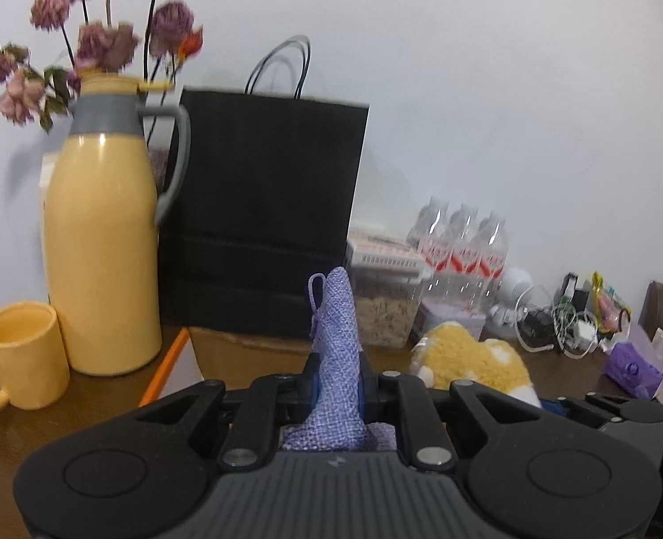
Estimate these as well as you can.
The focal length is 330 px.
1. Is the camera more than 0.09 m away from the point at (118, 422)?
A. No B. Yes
A
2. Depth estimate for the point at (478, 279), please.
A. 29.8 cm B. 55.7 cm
B
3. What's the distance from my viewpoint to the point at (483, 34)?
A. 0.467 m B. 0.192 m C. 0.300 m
A
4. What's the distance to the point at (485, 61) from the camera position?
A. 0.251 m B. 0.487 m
B
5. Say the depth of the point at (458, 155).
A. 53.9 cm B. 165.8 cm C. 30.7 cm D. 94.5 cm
A
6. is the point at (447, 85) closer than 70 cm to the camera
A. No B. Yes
B
